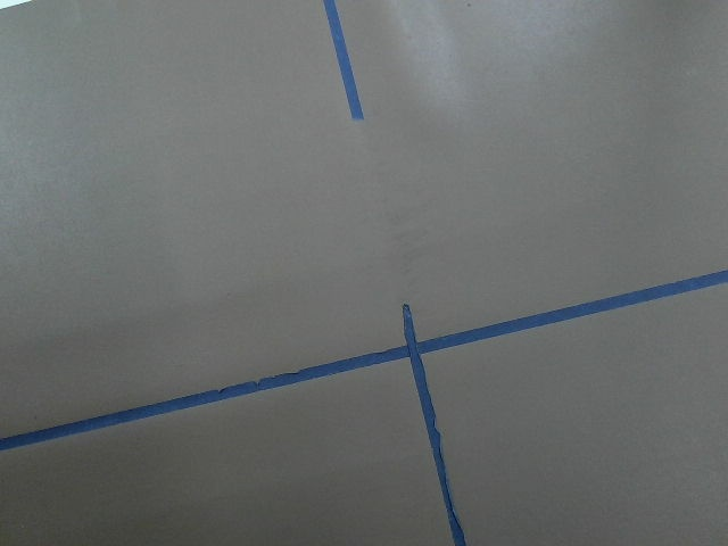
What's the depth to the spot at pixel 686,292?
about 43.4 cm

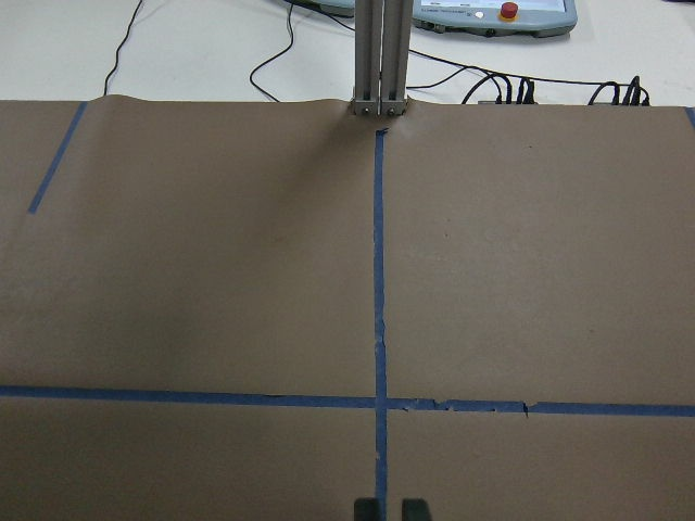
What's the depth to the spot at pixel 97,198?
about 58.8 cm

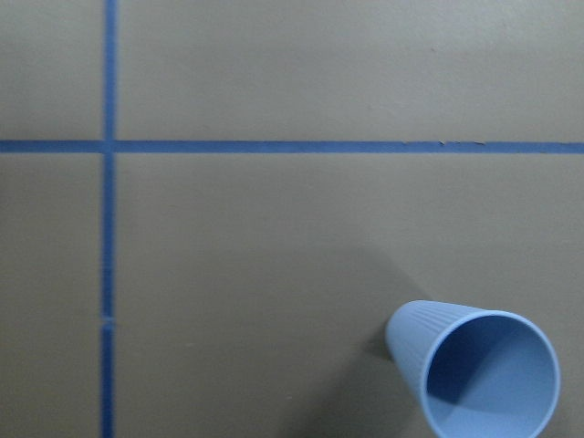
What's the depth to the spot at pixel 130,364?
about 32.5 cm

